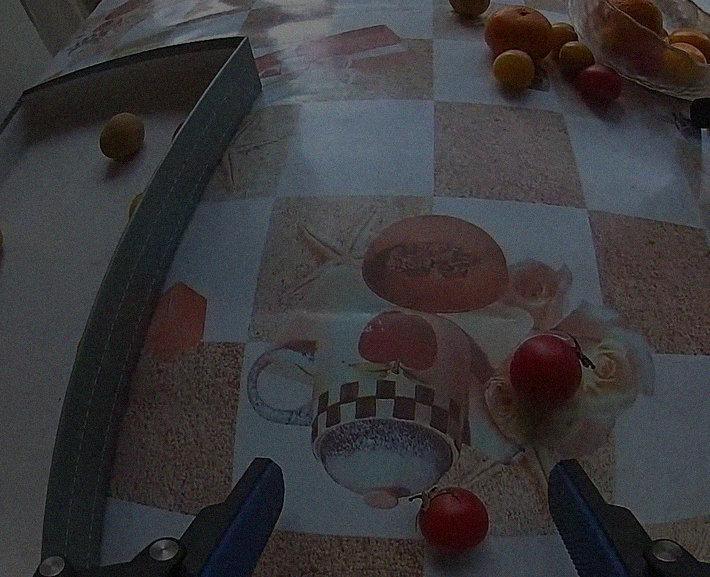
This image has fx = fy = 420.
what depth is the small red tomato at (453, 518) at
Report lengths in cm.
~10.3 centimetres
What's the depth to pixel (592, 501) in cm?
~7.8 centimetres
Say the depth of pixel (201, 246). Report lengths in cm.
~17.2 centimetres
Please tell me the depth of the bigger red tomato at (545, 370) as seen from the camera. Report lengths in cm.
~11.4 centimetres
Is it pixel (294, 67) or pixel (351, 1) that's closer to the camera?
pixel (294, 67)
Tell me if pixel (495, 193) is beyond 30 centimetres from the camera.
nope
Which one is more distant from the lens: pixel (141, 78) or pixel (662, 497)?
pixel (141, 78)
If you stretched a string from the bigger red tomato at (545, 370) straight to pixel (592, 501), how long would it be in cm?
~4.5 centimetres
